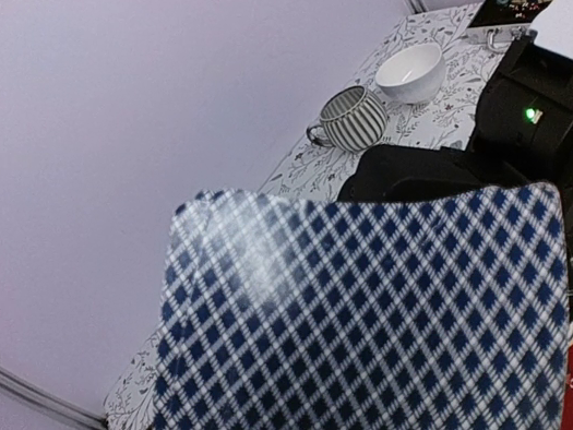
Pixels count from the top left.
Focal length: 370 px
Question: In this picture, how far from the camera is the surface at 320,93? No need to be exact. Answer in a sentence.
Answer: In camera coordinates, the surface at 320,93 has a depth of 74 centimetres.

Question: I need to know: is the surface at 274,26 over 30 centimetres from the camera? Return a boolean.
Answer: True

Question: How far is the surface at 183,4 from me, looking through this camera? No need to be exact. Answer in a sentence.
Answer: The surface at 183,4 has a depth from the camera of 55 centimetres.

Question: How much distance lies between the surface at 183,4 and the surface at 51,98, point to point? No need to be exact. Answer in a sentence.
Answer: The 3D distance between the surface at 183,4 and the surface at 51,98 comes to 27 centimetres.

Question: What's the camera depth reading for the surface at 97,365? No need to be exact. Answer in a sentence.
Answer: Along the camera's viewing axis, the surface at 97,365 is 58 centimetres out.

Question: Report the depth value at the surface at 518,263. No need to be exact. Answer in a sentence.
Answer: The z-distance from the camera to the surface at 518,263 is 5 centimetres.

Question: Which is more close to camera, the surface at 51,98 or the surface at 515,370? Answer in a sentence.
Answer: Checking the surface at 51,98 against the surface at 515,370, the one with less depth is the surface at 515,370.

